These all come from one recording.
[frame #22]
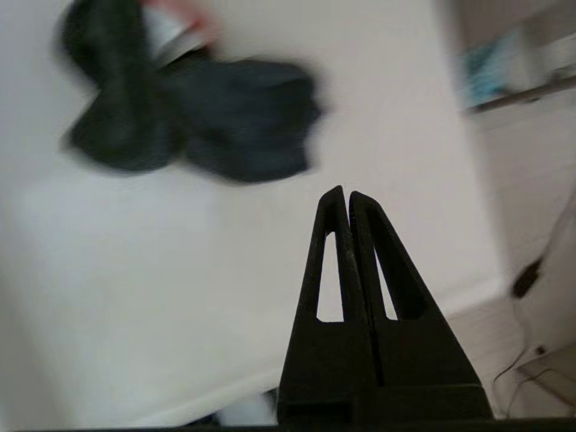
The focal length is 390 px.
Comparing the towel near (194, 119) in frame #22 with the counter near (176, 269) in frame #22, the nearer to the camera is the towel.
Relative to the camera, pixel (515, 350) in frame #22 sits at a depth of 1.216 meters.
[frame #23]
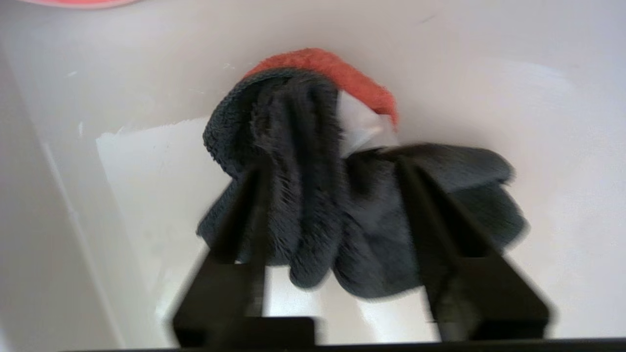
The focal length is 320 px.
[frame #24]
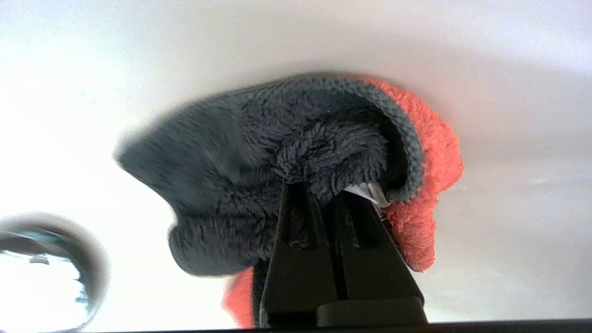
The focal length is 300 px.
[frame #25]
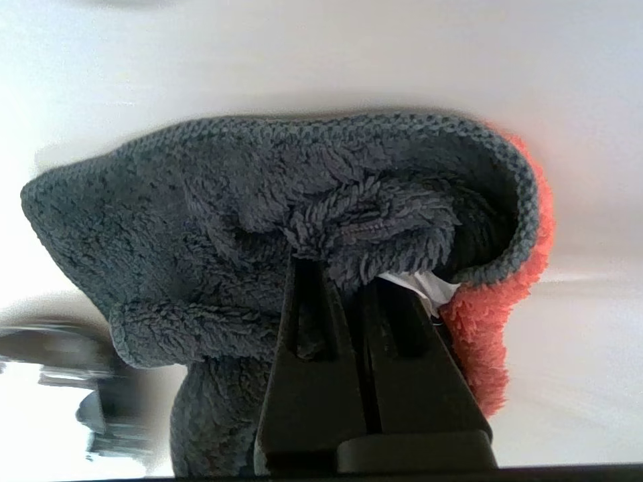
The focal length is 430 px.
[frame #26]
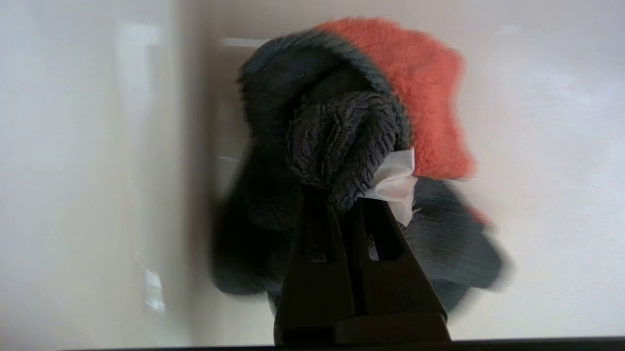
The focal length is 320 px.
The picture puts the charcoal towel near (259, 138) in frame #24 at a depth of 0.132 meters.
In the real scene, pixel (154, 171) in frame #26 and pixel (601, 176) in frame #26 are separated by 0.242 meters, point to point.
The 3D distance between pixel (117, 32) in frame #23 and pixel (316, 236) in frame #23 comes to 0.149 meters.
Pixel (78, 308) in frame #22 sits 0.304 meters from the camera.
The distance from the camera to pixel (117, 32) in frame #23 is 0.164 meters.
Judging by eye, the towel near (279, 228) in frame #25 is 0.127 meters from the camera.
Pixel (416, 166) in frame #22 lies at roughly 0.316 meters from the camera.
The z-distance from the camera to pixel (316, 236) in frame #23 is 0.138 meters.
